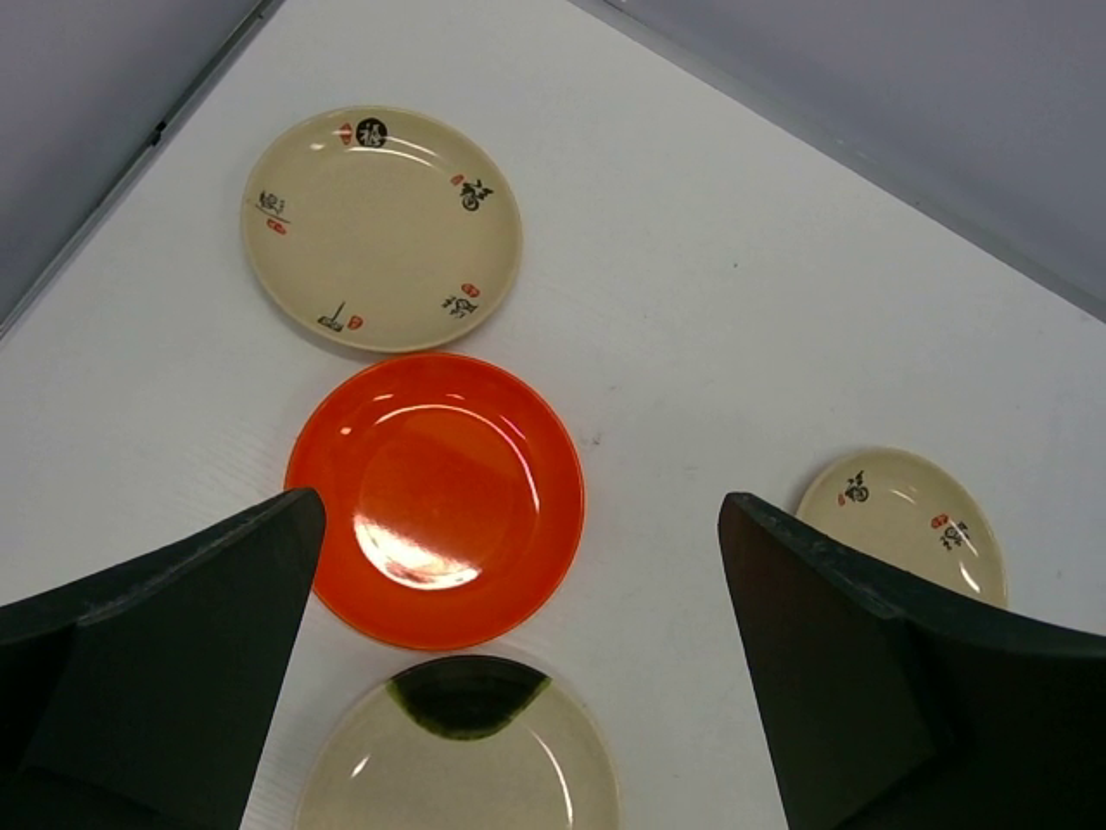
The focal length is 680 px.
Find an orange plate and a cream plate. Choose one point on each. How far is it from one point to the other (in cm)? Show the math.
Orange plate: at (443, 467), depth ≈ 35.9 cm
Cream plate: at (467, 742), depth ≈ 32.5 cm
Offset across the image ≈ 13.2 cm
Depth offset = 35.9 − 32.5 = 3.4 cm
Distance = √(offset across the image² + depth offset²) = √(13.2² + 3.4²) = 13.6 cm
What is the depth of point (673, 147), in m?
0.458
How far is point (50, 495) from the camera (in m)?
0.313
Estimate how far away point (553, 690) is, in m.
0.336
